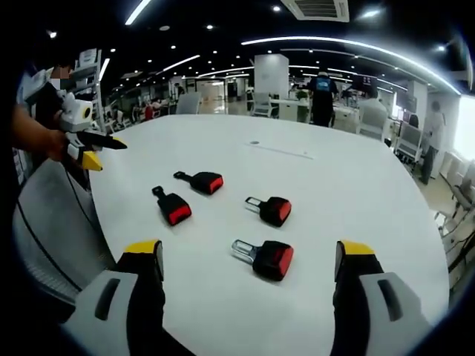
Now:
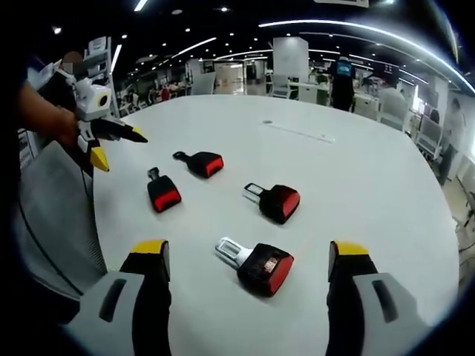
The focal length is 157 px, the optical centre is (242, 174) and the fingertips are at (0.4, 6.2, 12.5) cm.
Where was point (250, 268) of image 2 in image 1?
[262, 260]
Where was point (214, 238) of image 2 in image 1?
[228, 241]
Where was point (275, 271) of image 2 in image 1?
[282, 258]
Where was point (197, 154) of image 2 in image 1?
[198, 174]
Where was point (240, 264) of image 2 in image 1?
[253, 259]
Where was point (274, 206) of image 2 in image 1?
[272, 213]
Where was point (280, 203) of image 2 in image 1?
[277, 211]
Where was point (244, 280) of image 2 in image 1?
[258, 272]
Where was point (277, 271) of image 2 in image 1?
[283, 258]
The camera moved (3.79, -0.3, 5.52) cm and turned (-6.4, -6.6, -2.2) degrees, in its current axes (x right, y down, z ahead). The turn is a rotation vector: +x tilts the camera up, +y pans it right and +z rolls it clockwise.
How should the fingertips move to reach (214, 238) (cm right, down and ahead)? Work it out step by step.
In image 1: (228, 241)
Lens distortion: small
Without the rotation = (228, 241) rotated by (6.4, 6.6, 2.2) degrees = (244, 221)
Parallax in x = 244 - 214 = 30 px
Pixels from centre = 244 - 242 = 2 px
Depth = (focal length × move right - pixels from centre × move ahead) / parallax = (157 × 3.79 - 2 × 5.52) / 30 = (595.03 - 11.04) / 30 = 583.99 / 30 = 19.5 cm
Right of the camera ≈ -3.7 cm
Down from the camera ≈ 8.5 cm
From the fingertips = (right, down, depth) - fingertips = (-3.7, 8.5, 19.5) - (0.4, 6.2, 12.5) = (-4.1, 2.3, 7.0) cm
Would the fingertips close on that exact spot? no
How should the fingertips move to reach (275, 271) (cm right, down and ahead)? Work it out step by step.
In image 1: (282, 258)
Lens distortion: large, but it mostly cancels out here
Without the rotation = (282, 258) rotated by (6.4, 6.6, 2.2) degrees = (296, 241)
Parallax in y = 241 - 271 = -30 px
Pixels from centre = 241 - 174 = 67 px
Depth = (focal length × move down - pixels from centre × move ahead) / parallax = (157 × (-0.3) - 67 × 5.52) / (-30) = (-47.1 - 369.84) / (-30) = -416.94 / (-30) = 13.9 cm
Right of the camera ≈ 3.4 cm
Down from the camera ≈ 10.1 cm
From the fingertips = (right, down, depth) - fingertips = (3.4, 10.1, 13.9) - (0.4, 6.2, 12.5) = (3.0, 3.9, 1.4) cm
Would the fingertips close on that exact spot? no
